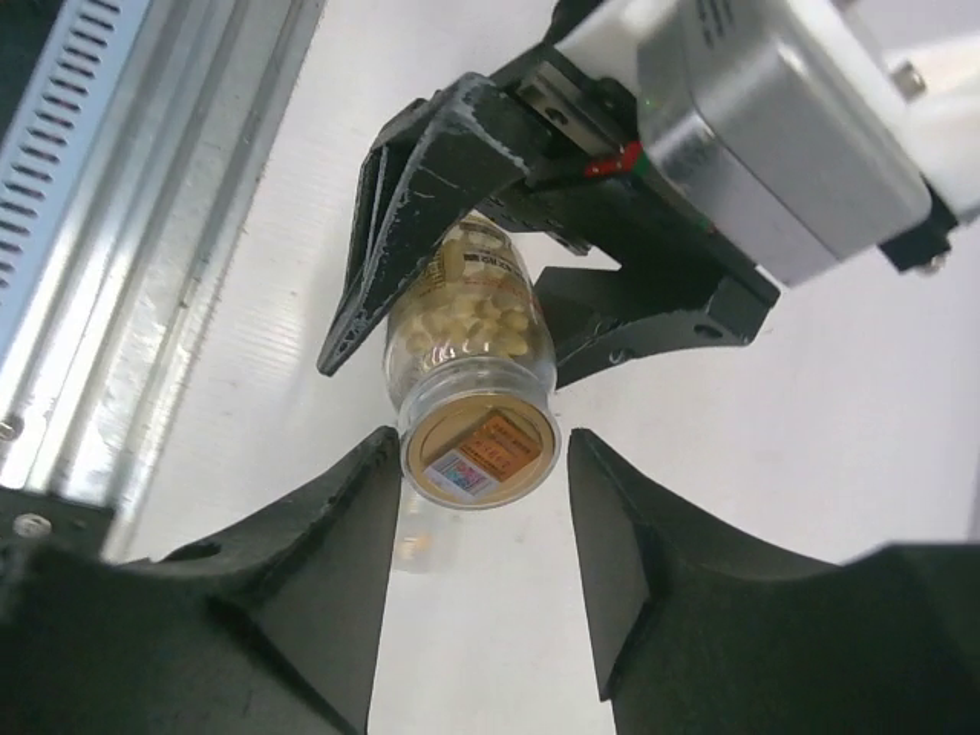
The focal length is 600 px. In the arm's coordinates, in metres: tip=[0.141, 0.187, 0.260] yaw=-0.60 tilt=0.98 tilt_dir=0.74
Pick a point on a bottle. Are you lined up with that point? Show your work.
Bottle: pixel (470, 374)
Spot straight below the gripper: (486, 442)
Error right in the image ≈ -0.005 m
Error up in the image ≈ 0.017 m
Image right, in the arm's axes = (cos(yaw), sin(yaw)) = (cos(-0.60), sin(-0.60)) = (0.825, -0.565)
Image up, in the arm's axes = (-sin(yaw), cos(yaw)) = (0.565, 0.825)
Move = error right × image right + error up × image up = -0.005 × (0.825, -0.565) + 0.017 × (0.565, 0.825) = (0.005, 0.017) m
Target = tip + move = (0.141, 0.187) + (0.005, 0.017) = (0.146, 0.204) m
Distance to move = √(0.005² + 0.017²) = 0.018 m
Lined up (within 0.02 m)? 0.018 < 0.02, so yes
